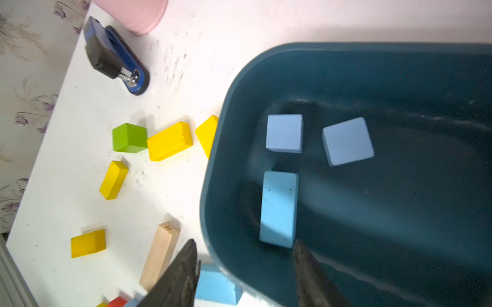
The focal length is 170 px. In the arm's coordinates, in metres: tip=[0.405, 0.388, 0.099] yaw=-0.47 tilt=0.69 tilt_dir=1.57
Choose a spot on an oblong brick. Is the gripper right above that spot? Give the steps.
Oblong brick: pixel (279, 209)
Spot straight below the gripper: (271, 224)
Error right in the picture: about 0.007 m
Error up in the picture: about 0.013 m
Picture right, in the arm's axes = (cos(yaw), sin(yaw)) = (cos(-0.47), sin(-0.47)) = (0.892, -0.453)
Picture up, in the arm's axes = (-sin(yaw), cos(yaw)) = (0.453, 0.892)
Move = error right * picture right + error up * picture up = 0.007 * (0.892, -0.453) + 0.013 * (0.453, 0.892) = (0.012, 0.008) m
Target = tip + move = (0.405, 0.388) + (0.012, 0.008) = (0.417, 0.396) m
Length of the move = sqrt(0.012^2 + 0.008^2) = 0.014 m
Lined up (within 0.02 m)? 0.014 < 0.02, so yes
